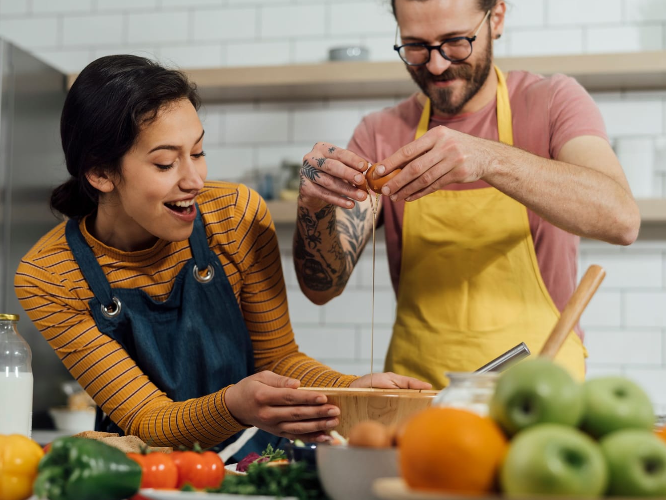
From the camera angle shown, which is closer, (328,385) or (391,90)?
(328,385)

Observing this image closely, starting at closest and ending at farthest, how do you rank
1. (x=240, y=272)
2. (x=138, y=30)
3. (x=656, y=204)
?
(x=240, y=272) < (x=656, y=204) < (x=138, y=30)

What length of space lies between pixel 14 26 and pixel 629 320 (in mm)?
2580

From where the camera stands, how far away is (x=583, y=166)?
185 centimetres

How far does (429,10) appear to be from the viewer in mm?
1954

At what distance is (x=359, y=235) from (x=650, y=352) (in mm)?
1579

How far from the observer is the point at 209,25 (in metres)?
3.62

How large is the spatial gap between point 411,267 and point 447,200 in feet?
0.54

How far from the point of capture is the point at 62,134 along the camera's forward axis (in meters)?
1.83

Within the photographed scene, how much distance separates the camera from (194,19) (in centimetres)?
363

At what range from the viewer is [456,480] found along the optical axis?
776 mm

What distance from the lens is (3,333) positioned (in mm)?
1485

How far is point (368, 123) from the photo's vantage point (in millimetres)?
2285

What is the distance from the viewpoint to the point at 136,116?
1.73m

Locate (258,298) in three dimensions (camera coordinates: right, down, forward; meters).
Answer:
(-0.15, 0.10, 1.91)

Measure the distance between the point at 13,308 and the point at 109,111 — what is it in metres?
1.56

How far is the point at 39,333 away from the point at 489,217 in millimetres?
1744

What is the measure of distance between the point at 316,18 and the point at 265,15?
0.64 ft

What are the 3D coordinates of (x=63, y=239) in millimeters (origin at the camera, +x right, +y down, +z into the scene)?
(-510, -19, 1783)

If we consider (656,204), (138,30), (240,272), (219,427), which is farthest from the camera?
(138,30)

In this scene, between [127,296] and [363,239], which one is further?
[363,239]

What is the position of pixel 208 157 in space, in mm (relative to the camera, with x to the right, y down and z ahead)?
(-469, -348, 3591)

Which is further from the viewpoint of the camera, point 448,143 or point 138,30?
point 138,30
